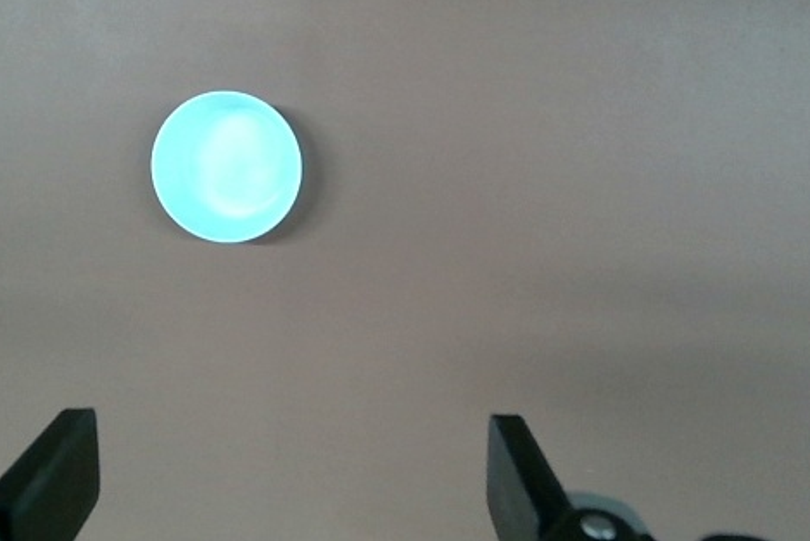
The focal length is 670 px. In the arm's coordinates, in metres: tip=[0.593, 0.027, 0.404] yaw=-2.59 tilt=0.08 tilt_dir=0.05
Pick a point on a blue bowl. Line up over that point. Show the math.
Blue bowl: at (225, 158)
Where the gripper would land: (361, 220)
Gap right in the picture ~ -0.114 m
Gap up in the picture ~ 0.054 m
Picture right, in the arm's axes = (cos(yaw), sin(yaw)) = (cos(-2.59), sin(-2.59)) = (-0.852, -0.524)
Picture up, in the arm's axes = (-sin(yaw), cos(yaw)) = (0.524, -0.852)
Move = gap right * picture right + gap up * picture up = -0.114 * (-0.852, -0.524) + 0.054 * (0.524, -0.852) = (0.125, 0.014) m
New position = tip + move = (0.593, 0.027) + (0.125, 0.014) = (0.718, 0.041) m
Distance to move = sqrt(0.125**2 + 0.014**2) = 0.126 m
Lined up to begin with (within 0.02 m)? 0.126 >= 0.02, so no
